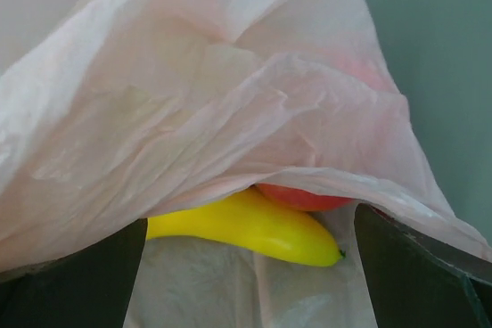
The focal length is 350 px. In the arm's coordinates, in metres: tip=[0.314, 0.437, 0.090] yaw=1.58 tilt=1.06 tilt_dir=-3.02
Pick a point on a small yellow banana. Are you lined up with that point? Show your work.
Small yellow banana: pixel (245, 220)
Going straight down, the gripper lands at: (257, 212)
Offset right in the picture: about -0.006 m
Offset up in the picture: about -0.004 m
Picture right, in the arm's axes = (cos(yaw), sin(yaw)) = (cos(1.58), sin(1.58)) = (-0.009, 1.000)
Picture up, in the arm's axes = (-sin(yaw), cos(yaw)) = (-1.000, -0.009)
Move = offset right * picture right + offset up * picture up = -0.006 * (-0.009, 1.000) + (-0.004) * (-1.000, -0.009) = (0.004, -0.006) m
Goal = tip + move = (0.314, 0.437) + (0.004, -0.006) = (0.318, 0.431) m
Length of the move = sqrt(0.004^2 + (-0.006)^2) = 0.007 m
Lined up (within 0.02 m)? 0.007 < 0.02, so yes
